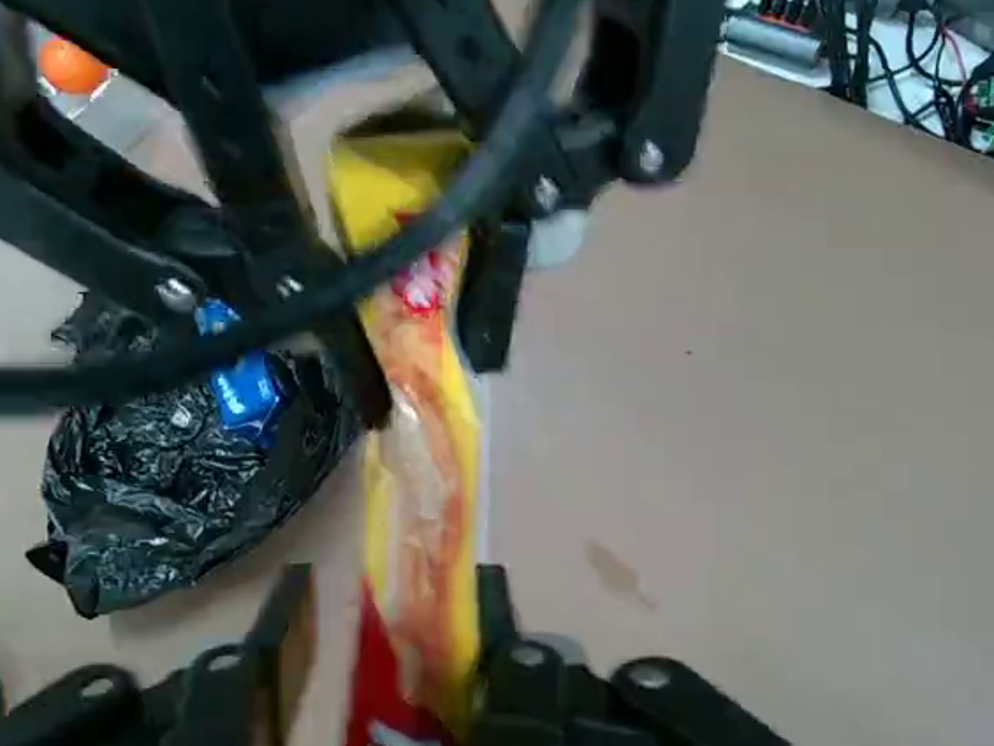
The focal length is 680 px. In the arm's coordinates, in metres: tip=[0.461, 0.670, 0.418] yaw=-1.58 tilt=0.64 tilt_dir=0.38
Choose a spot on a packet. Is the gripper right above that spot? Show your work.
Packet: at (416, 458)
Spot straight below the gripper: (573, 665)
Offset right in the picture ≈ 0.021 m (as if seen from straight overhead; perspective puts the point's pixel left of the landing spot)
Offset up in the picture ≈ 0.014 m
Picture right, in the arm's axes = (cos(yaw), sin(yaw)) = (cos(-1.58), sin(-1.58)) = (-0.009, -1.000)
Picture up, in the arm's axes = (-sin(yaw), cos(yaw)) = (1.000, -0.009)
Move = offset right × picture right + offset up × picture up = 0.021 × (-0.009, -1.000) + 0.014 × (1.000, -0.009) = (0.014, -0.021) m
New position = tip + move = (0.461, 0.670) + (0.014, -0.021) = (0.475, 0.649) m
Distance to move = √(0.014² + (-0.021)²) = 0.025 m
Lined up (within 0.02 m)? 0.025 ≥ 0.02, so no
